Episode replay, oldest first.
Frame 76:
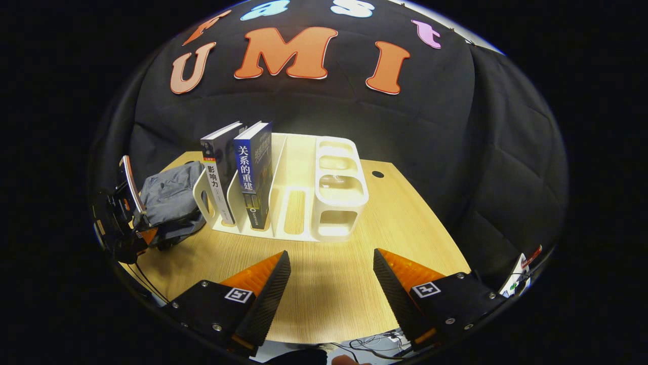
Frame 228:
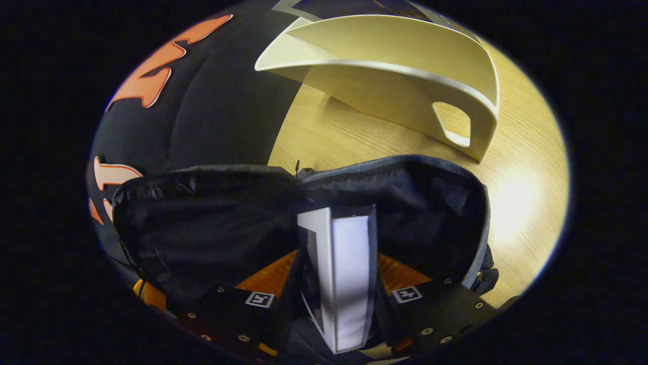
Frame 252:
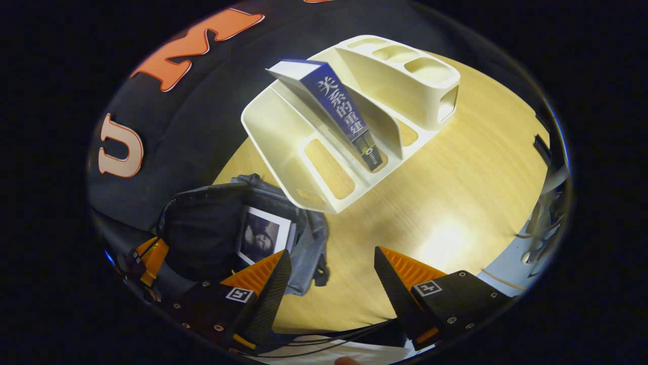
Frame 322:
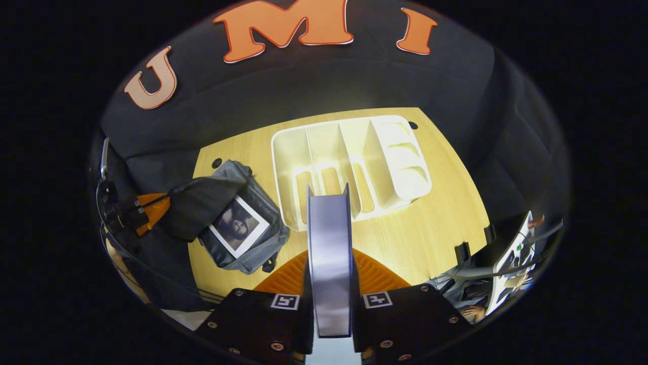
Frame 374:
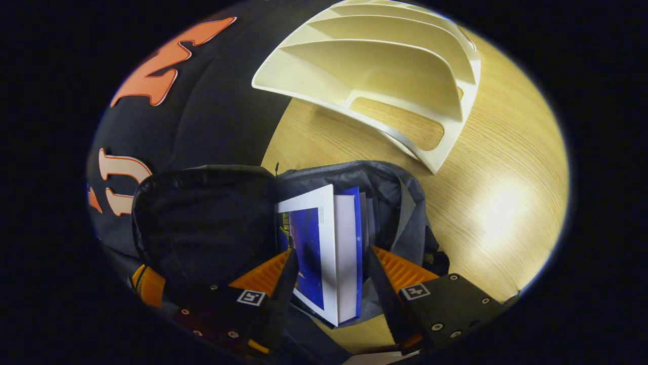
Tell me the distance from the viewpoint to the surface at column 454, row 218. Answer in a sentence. Seen from the camera, the surface at column 454, row 218 lies at a depth of 13.7 cm.
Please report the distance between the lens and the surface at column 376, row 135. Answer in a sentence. Relative to the camera, the surface at column 376, row 135 sits at a depth of 22.9 cm.
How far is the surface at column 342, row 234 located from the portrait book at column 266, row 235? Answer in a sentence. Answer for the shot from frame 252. The segment joining the surface at column 342, row 234 and the portrait book at column 266, row 235 has a length of 17.4 cm.
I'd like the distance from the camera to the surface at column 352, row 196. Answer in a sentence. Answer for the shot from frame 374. The surface at column 352, row 196 lies at roughly 12.8 cm from the camera.
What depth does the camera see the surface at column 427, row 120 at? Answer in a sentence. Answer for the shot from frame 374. The estimated depth of the surface at column 427, row 120 from the camera is 16.8 cm.
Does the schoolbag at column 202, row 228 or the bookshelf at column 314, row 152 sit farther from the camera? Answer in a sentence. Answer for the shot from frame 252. Of the schoolbag at column 202, row 228 and the bookshelf at column 314, row 152, the more remote from the camera is the bookshelf.
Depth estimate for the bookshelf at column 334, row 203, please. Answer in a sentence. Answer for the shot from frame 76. The estimated depth of the bookshelf at column 334, row 203 from the camera is 26.8 cm.
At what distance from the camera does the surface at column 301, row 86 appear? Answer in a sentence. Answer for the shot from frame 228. The distance between the camera and the surface at column 301, row 86 comes out to 40.6 cm.
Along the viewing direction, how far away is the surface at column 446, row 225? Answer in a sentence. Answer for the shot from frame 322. The distance between the camera and the surface at column 446, row 225 comes out to 39.3 cm.
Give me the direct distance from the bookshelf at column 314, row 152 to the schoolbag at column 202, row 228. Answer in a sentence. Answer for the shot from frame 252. The distance of the bookshelf at column 314, row 152 from the schoolbag at column 202, row 228 is about 31.0 cm.
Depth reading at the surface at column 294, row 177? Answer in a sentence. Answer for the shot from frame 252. Seen from the camera, the surface at column 294, row 177 lies at a depth of 28.0 cm.
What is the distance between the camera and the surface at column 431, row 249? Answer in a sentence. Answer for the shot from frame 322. Seen from the camera, the surface at column 431, row 249 lies at a depth of 36.8 cm.
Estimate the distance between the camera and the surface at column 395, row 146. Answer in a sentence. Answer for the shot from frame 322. The image puts the surface at column 395, row 146 at a depth of 34.7 cm.
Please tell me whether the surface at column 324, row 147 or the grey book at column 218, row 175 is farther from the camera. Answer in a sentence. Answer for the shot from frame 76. Of the pair the surface at column 324, row 147 and the grey book at column 218, row 175, the one farther out is the surface at column 324, row 147.
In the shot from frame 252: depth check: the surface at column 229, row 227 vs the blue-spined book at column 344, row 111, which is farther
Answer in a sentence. Seen from the camera, of the surface at column 229, row 227 and the blue-spined book at column 344, row 111 the further one is the surface at column 229, row 227.
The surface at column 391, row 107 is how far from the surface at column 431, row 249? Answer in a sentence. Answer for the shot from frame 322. The segment joining the surface at column 431, row 249 and the surface at column 391, row 107 has a length of 66.2 cm.
